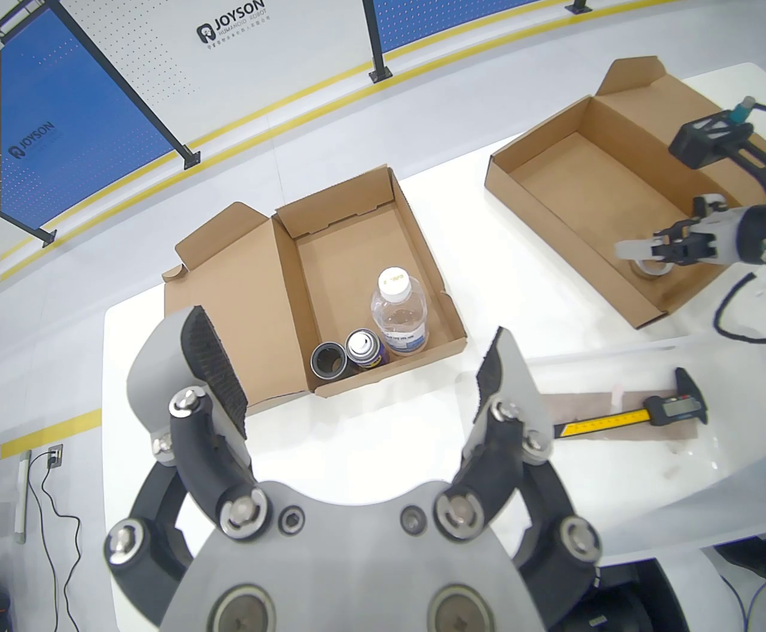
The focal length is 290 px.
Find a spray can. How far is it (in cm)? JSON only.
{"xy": [365, 349], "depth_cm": 34.0}
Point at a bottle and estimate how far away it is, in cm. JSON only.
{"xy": [400, 310], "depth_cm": 29.2}
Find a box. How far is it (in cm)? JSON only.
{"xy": [594, 178], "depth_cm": 45.2}
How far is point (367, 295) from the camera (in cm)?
47.4
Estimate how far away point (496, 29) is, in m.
1.824
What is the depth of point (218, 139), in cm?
207.7
